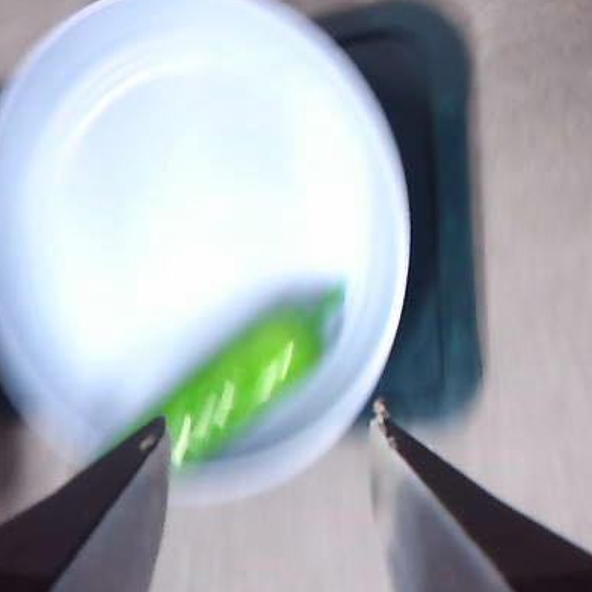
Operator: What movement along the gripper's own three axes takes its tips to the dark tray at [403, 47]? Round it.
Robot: Right 5 centimeters, then up 7 centimeters, then forward 14 centimeters
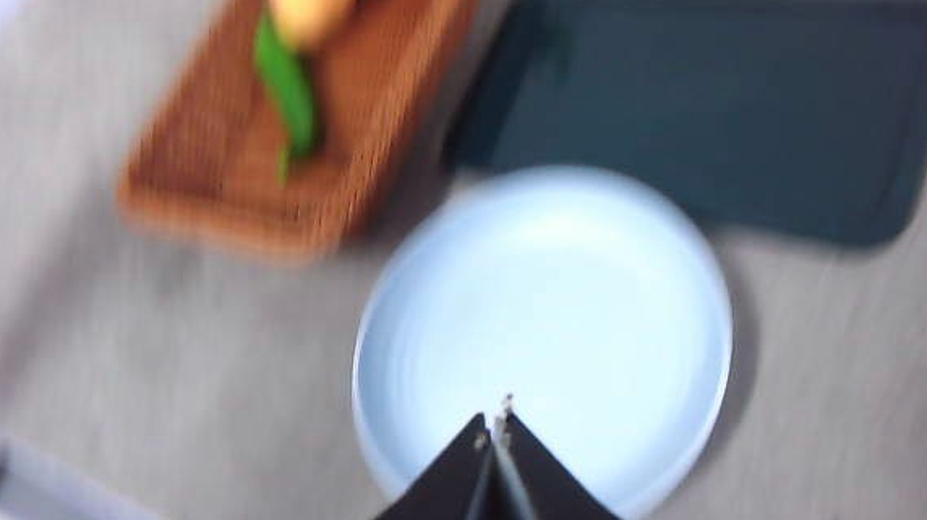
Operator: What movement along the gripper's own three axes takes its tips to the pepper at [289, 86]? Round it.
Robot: Left 14 centimeters, then up 2 centimeters, then forward 39 centimeters
